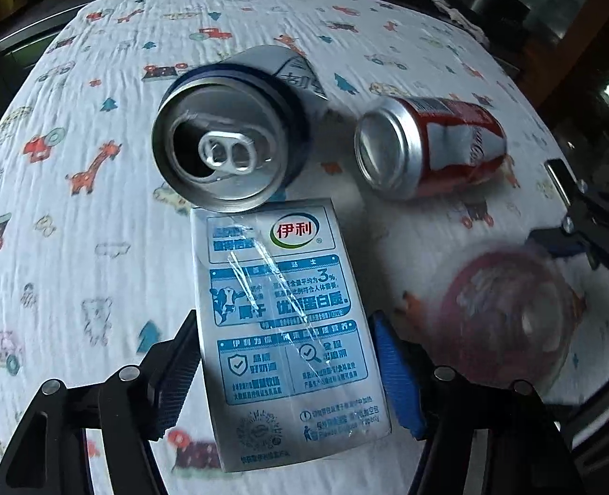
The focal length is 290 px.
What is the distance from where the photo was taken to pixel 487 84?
1.106 feet

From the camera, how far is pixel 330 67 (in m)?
0.246

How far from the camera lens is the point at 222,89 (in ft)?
0.290

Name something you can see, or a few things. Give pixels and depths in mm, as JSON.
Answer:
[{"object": "flat white-and-blue milk carton", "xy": [285, 337], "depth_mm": 101}, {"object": "cartoon-print white tablecloth", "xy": [63, 217], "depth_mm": 139}, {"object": "open-topped blue-and-silver drink can", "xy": [228, 137], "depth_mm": 95}, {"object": "dented red cola can", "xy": [432, 147], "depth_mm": 140}]

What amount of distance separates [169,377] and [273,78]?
10.7cm

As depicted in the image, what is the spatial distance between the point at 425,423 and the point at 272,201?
0.108m

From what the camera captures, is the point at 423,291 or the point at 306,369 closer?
the point at 306,369

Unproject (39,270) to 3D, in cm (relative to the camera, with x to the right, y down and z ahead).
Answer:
(-16.1, 1.6, 12.3)

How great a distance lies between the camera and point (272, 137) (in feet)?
0.315

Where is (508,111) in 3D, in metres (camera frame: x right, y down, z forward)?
(0.307, -0.196, 0.318)

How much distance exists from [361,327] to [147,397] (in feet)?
0.259

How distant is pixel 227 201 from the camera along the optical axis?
113 millimetres

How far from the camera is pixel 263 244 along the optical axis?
11.6cm

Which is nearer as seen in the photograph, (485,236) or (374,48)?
(485,236)

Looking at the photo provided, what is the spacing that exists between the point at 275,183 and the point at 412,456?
0.548 feet

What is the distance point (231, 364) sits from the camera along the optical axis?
9.3cm

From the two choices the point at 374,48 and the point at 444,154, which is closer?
the point at 444,154

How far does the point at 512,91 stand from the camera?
368mm
